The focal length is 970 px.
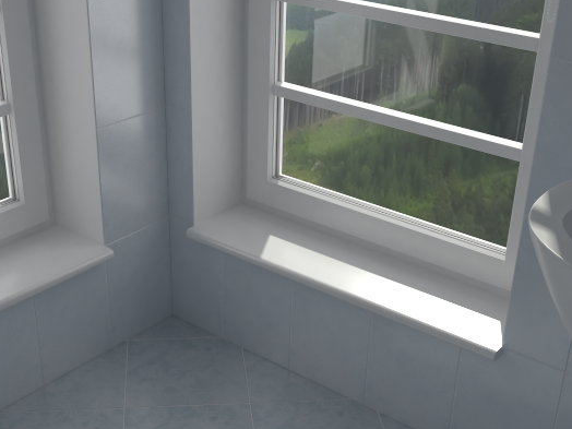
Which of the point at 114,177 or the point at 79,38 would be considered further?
the point at 114,177

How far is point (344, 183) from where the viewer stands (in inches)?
104

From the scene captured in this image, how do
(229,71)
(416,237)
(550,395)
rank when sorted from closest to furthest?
(550,395)
(416,237)
(229,71)

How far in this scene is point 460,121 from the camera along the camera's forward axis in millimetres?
2352

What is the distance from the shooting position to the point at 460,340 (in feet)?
7.39

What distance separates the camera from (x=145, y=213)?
2725 millimetres

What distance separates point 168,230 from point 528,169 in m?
1.07

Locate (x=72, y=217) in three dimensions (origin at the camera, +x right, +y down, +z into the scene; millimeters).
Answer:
(-594, 9, 2677)

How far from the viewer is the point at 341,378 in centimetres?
258

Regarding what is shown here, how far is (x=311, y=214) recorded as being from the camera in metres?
2.72

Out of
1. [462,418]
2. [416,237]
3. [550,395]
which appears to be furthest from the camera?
[416,237]

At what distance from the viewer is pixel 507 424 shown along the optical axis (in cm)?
228

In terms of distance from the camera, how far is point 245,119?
2.80 metres

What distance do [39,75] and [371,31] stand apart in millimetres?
872

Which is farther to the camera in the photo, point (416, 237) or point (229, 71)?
point (229, 71)

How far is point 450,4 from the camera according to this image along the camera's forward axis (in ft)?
7.46

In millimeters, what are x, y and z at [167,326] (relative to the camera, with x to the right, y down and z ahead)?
(-357, 338, 2886)

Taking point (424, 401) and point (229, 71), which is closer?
point (424, 401)

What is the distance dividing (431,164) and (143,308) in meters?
0.96

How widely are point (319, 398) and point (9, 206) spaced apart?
0.98 meters

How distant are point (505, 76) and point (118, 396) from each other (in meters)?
1.27

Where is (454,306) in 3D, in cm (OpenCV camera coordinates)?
(41, 23, 238)

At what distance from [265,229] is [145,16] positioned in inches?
26.3
